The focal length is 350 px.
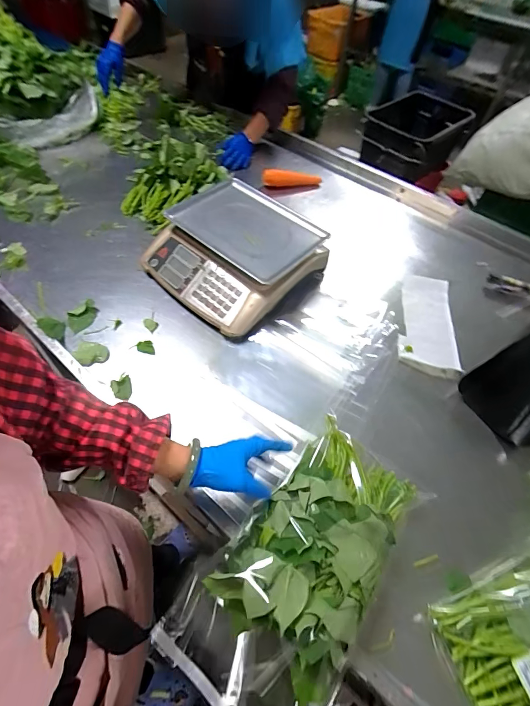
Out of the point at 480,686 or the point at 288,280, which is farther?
the point at 288,280

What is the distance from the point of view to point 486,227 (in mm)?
1051

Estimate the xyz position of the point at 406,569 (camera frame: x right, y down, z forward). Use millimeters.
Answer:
(213, 326, 529)

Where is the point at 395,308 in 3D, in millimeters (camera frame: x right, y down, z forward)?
(315, -106, 847)

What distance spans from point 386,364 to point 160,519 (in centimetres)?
99.4

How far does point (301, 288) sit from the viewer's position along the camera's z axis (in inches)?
33.46

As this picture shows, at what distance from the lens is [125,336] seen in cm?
76.9

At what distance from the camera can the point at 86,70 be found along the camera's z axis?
148.8 cm

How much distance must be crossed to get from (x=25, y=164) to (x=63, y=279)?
0.584 meters

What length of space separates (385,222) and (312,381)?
0.640m

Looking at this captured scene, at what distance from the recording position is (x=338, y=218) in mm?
1115

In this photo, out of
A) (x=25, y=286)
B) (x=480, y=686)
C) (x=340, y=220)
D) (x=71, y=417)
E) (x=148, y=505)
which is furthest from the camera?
(x=148, y=505)

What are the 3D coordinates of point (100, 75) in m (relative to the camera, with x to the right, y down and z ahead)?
(-0.669, -1.132, 1.434)

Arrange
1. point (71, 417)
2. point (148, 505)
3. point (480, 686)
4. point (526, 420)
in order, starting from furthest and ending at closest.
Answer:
point (148, 505) → point (526, 420) → point (480, 686) → point (71, 417)

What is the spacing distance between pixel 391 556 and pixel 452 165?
2427 mm

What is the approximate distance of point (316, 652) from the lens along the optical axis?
0.385m

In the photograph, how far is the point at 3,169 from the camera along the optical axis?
1120 mm

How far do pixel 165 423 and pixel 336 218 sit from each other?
0.912 metres

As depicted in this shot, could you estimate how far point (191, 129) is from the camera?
52.88 inches

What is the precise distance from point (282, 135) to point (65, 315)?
3.149 ft

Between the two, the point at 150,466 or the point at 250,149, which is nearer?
the point at 150,466

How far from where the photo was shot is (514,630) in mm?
464
